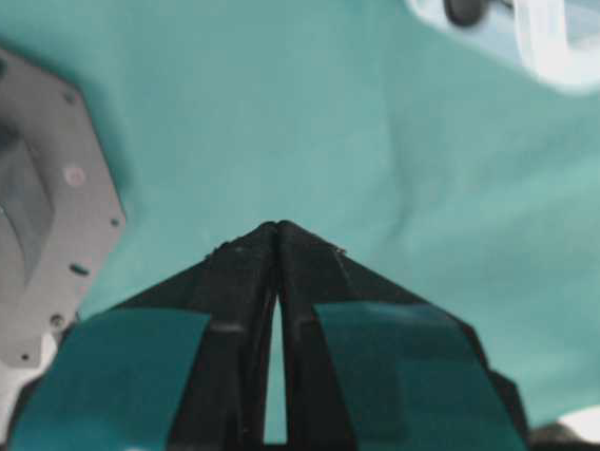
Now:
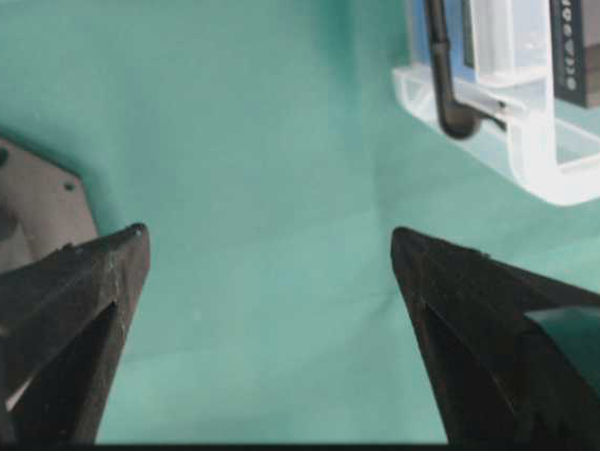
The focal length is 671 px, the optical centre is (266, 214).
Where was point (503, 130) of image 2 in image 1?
[511, 11]
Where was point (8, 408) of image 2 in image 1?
on the gripper
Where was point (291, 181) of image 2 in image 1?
[296, 93]
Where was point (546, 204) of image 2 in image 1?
[566, 118]
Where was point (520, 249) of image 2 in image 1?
[538, 167]
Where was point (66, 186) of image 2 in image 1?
[67, 99]
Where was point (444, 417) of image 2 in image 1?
on the gripper
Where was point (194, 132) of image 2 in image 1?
[194, 41]
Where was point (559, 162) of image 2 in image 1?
[572, 46]
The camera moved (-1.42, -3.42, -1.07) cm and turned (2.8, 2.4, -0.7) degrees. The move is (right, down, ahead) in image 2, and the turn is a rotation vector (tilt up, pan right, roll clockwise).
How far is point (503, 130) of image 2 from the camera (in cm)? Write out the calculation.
Match in image 1: (511, 11)
Lens distortion: small
With the camera's turn undone = (511, 11) rotated by (-2.8, -2.4, 0.7) degrees = (479, 52)
Parallax in y = 52 − 130 = -78 px
Pixels from centre = 52 − 214 = -162 px
Depth = (focal length × move down − pixels from centre × move ahead) ÷ parallax = (671 × (-3.42) − (-162) × (-1.07)) ÷ (-78) = (-2294.82 − 173.34) ÷ (-78) = -2468.16 ÷ (-78) = 31.6 cm
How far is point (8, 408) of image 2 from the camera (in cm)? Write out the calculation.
Match in image 1: it moves with the camera, so can't triangulate
Estimated depth ≈ 9.7 cm
